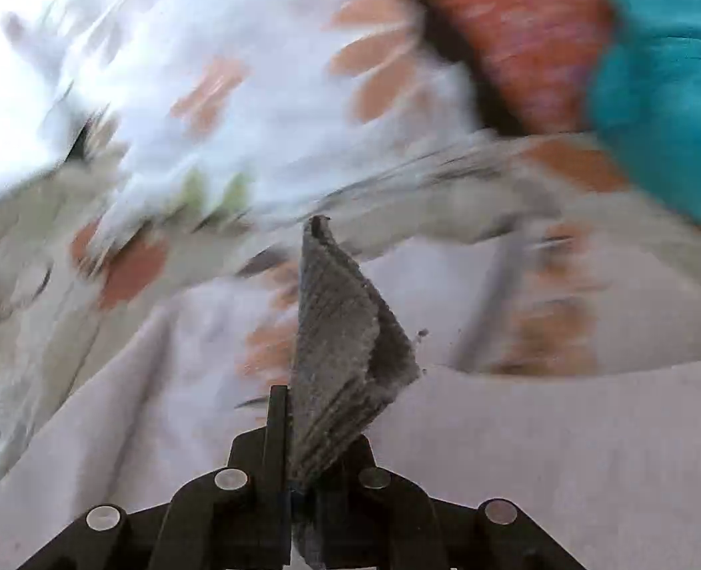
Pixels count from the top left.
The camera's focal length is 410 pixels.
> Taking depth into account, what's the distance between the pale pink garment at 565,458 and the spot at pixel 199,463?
Best guess: 210 mm.
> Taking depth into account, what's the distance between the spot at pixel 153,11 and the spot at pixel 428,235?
Best guess: 330 mm.
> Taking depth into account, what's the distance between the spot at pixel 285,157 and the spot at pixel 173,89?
Best guess: 132 mm.
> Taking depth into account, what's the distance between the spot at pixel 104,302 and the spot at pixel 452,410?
Best guess: 329 mm.
